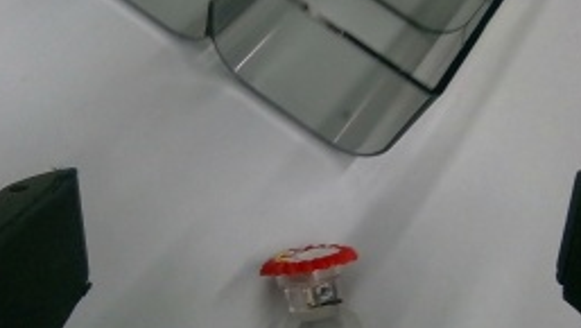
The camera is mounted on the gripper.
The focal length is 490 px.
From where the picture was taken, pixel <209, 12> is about 134 mm away.
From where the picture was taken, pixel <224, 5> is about 127 mm away.
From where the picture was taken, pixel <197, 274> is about 129 mm away.
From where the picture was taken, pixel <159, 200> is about 134 mm away.
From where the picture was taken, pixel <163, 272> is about 127 mm away.
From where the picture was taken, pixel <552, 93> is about 181 mm away.
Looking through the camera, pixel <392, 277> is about 141 mm away.
